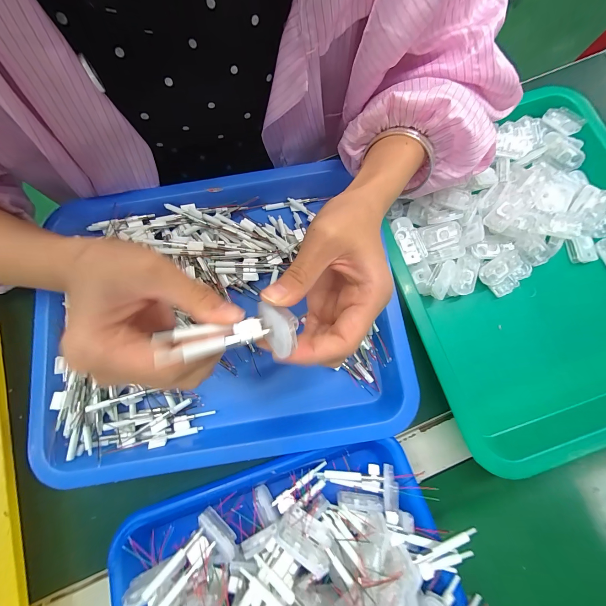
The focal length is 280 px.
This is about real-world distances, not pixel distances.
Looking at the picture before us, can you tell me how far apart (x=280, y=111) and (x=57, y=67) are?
5.73 inches

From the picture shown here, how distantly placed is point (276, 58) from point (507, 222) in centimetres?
24.4

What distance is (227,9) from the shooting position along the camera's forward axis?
0.181 metres

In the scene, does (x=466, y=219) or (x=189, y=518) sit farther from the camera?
(x=466, y=219)

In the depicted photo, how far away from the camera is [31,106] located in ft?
0.587

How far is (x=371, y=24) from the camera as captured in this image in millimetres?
195

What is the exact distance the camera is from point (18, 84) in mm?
165

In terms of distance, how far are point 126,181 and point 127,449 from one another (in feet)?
0.823

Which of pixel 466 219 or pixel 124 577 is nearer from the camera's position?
pixel 124 577

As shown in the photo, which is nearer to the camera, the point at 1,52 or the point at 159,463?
the point at 1,52

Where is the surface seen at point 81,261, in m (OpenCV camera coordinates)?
(-0.119, -0.023, 0.148)

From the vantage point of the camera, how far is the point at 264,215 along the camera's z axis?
300 mm

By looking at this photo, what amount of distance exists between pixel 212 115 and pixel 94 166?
112 mm

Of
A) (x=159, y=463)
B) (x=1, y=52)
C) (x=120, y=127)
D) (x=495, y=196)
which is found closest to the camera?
(x=1, y=52)

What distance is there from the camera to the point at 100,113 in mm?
194

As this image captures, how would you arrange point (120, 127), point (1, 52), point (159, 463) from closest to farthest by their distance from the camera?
point (1, 52)
point (120, 127)
point (159, 463)

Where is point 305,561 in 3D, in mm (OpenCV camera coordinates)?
(1, 162, 172)

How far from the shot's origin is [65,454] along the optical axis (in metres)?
0.235

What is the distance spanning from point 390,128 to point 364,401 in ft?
0.786

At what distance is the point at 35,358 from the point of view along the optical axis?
245 mm

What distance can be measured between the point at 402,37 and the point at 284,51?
8.6cm

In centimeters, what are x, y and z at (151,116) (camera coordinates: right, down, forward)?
(-12.0, -14.8, 21.8)

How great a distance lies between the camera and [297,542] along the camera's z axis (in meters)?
0.179
